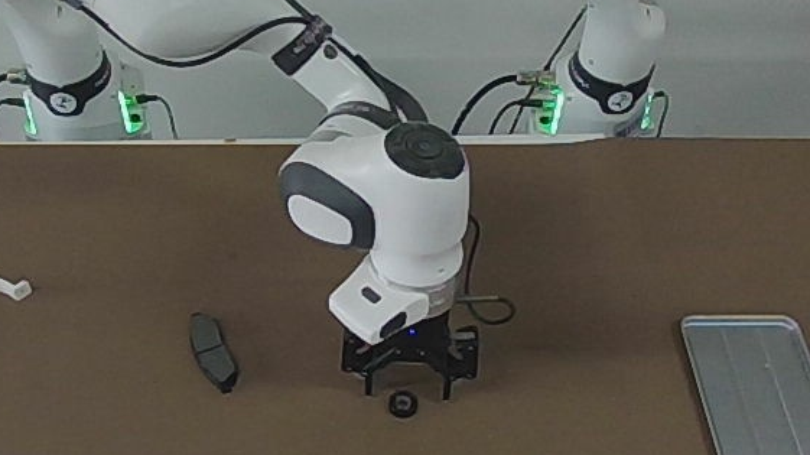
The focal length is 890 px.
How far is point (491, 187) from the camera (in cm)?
120.7
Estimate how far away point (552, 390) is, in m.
1.013
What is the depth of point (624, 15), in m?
1.203
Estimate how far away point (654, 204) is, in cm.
117.5
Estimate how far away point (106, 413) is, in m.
0.985
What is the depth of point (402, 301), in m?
0.822
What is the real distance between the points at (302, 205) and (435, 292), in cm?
14.8
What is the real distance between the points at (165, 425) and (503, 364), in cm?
39.1
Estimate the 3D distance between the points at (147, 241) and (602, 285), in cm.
57.7
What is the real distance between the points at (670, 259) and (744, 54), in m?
1.065
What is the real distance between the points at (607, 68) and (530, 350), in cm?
48.9
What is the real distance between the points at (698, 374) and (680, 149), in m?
0.380
